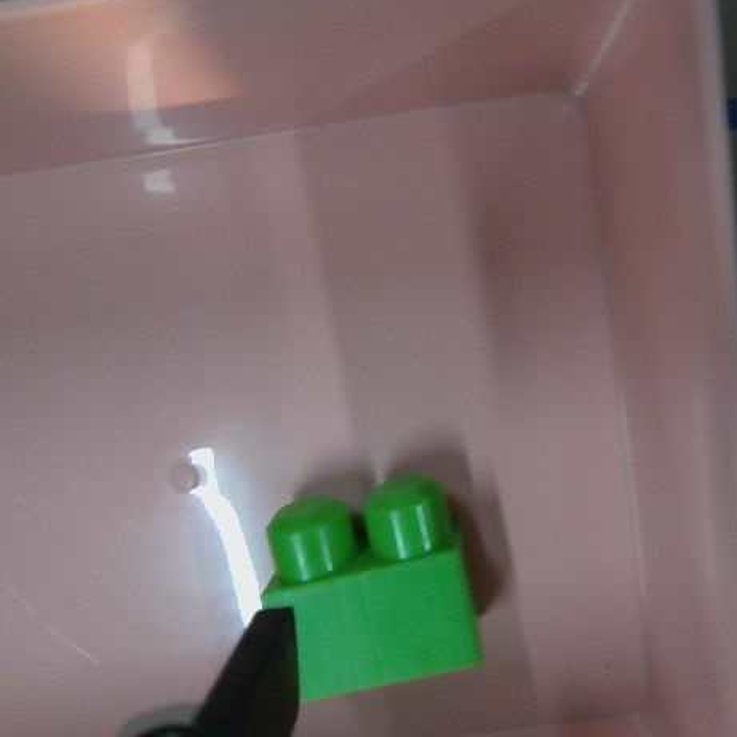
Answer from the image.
Determine whether the gripper is lined up with the green block near (381, 593) to a tolerance of 3 centimetres.
Options: Yes | No
=> No
How far ahead along the tool axis is the green block near (381, 593) from the TCP?
Options: 4 centimetres | 3 centimetres | 7 centimetres | 2 centimetres
=> 7 centimetres
